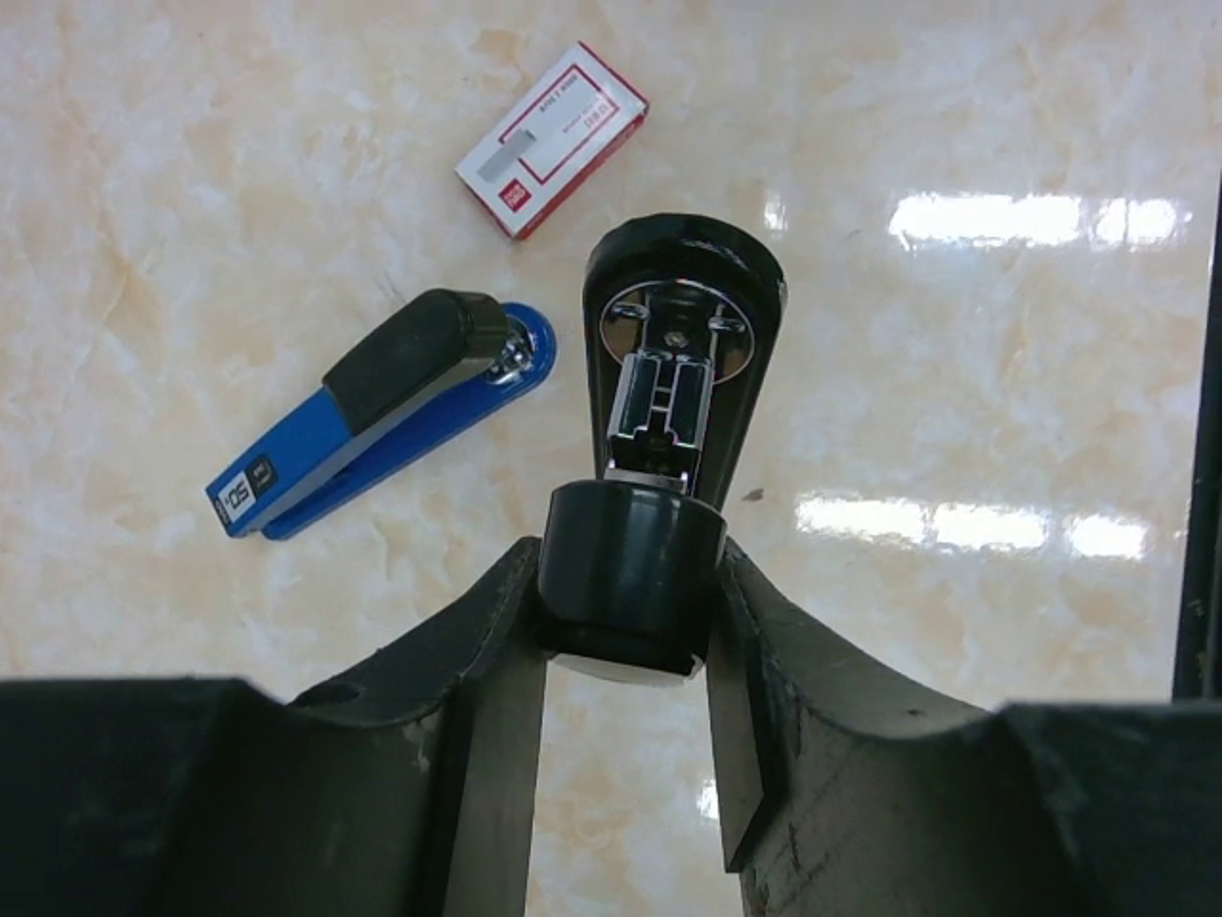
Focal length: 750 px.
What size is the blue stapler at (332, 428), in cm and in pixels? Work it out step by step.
Real span ≈ 14.8 cm
Edges: (212, 502), (529, 310)
Apparent span = sqrt((529 - 212)^2 + (502 - 310)^2) = 371 px
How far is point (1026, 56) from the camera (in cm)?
27.5
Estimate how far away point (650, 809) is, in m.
0.298
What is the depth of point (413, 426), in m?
0.306
